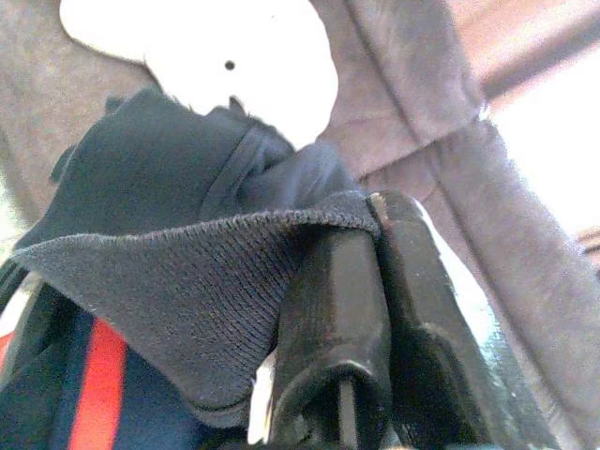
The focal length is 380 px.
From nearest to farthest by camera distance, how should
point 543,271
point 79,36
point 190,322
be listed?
point 190,322 < point 79,36 < point 543,271

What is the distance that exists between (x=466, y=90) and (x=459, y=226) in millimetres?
319

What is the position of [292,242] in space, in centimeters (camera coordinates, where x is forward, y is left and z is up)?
(6.8, 0.2, -0.4)

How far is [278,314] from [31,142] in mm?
673

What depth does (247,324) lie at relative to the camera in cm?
7.5

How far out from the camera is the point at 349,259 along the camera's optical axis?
0.062 m

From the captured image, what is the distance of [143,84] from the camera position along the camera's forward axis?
0.619 metres

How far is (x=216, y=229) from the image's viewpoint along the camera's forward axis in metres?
0.067

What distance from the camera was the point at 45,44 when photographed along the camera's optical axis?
57.0 cm

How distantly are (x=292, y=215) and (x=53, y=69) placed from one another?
2.181ft

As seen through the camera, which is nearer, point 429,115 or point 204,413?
point 204,413

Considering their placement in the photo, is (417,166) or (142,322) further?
(417,166)

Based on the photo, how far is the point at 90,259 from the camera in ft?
0.248

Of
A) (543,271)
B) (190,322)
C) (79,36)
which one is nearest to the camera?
(190,322)

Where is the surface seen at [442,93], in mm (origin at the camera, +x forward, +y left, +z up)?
(868, -317, 287)

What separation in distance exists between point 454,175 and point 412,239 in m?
0.874

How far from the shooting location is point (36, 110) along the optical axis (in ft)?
1.878

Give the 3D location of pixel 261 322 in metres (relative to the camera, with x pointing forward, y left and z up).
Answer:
(0.075, 0.008, -0.020)

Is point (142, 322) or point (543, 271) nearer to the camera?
point (142, 322)

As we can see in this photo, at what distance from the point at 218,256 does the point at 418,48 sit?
0.923m

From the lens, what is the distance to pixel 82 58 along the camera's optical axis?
0.580 m

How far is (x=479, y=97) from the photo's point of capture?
921mm
